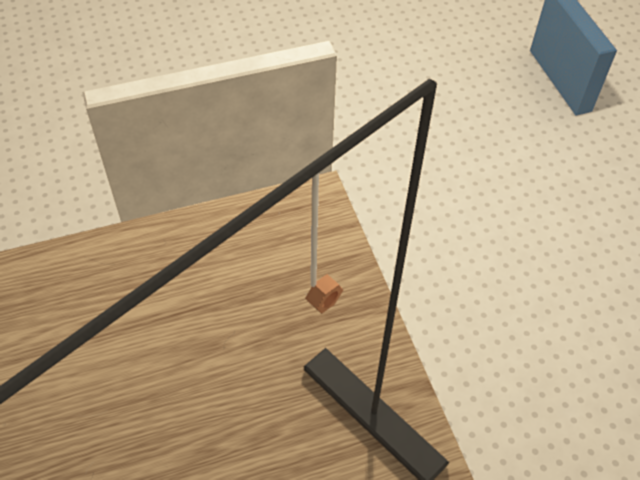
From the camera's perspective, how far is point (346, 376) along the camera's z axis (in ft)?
2.512

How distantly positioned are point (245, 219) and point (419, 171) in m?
0.144

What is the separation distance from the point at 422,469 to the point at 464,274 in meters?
1.183

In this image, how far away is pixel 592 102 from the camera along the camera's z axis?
214.0cm

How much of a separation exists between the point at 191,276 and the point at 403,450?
0.286 metres

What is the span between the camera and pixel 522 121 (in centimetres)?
215.5

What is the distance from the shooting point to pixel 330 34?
7.703ft

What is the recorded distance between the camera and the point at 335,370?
76.9 centimetres

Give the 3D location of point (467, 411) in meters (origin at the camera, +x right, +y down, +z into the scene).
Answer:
(0.307, 0.357, 1.665)

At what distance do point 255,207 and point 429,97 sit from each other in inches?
4.65

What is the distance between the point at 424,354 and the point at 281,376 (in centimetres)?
100.6

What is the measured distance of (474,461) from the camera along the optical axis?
1.603 metres

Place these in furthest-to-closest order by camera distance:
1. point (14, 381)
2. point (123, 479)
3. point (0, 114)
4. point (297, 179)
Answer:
point (0, 114) > point (123, 479) > point (297, 179) > point (14, 381)

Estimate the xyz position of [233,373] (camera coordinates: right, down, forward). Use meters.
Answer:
(-0.084, 0.130, 0.779)

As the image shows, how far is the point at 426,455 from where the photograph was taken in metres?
0.721

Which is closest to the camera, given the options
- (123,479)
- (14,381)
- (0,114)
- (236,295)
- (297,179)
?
(14,381)

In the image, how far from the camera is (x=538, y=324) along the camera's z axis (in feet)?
5.871

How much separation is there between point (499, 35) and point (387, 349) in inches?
75.26

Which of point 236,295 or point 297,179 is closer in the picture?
point 297,179

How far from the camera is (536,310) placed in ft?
5.940

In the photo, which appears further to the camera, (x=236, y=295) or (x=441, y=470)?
(x=236, y=295)

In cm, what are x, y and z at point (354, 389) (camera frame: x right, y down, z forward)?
(3.3, 14.2, 75.8)
